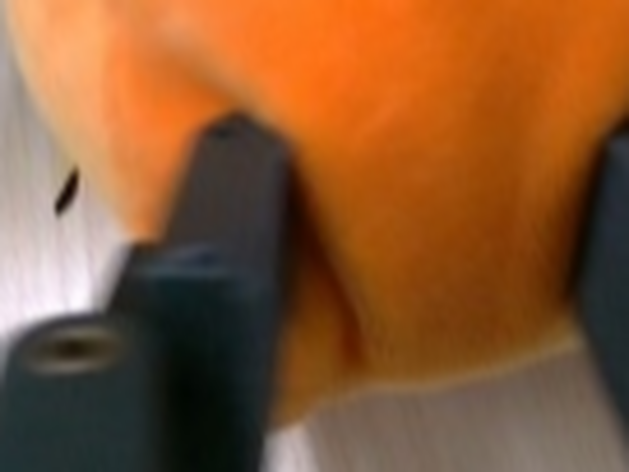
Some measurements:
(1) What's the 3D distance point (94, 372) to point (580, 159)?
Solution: Roughly 5 centimetres.
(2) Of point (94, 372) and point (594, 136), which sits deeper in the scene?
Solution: Point (594, 136).
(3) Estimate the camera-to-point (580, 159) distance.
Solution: Roughly 9 centimetres.
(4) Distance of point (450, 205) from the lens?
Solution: Roughly 9 centimetres.
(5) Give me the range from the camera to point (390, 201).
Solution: Roughly 9 centimetres.
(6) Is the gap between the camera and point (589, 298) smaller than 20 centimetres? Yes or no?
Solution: Yes.
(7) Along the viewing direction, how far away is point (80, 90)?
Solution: Roughly 10 centimetres.
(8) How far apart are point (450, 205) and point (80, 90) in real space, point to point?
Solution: Roughly 4 centimetres.
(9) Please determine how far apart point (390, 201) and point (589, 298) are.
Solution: Roughly 2 centimetres.
